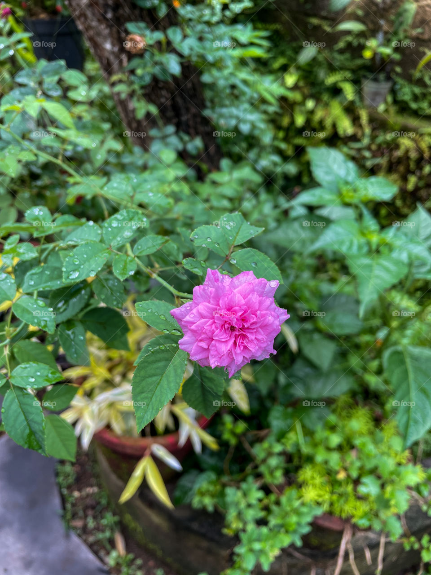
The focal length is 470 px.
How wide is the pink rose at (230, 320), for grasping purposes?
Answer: 6 cm.
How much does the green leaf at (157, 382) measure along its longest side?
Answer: 5 cm.
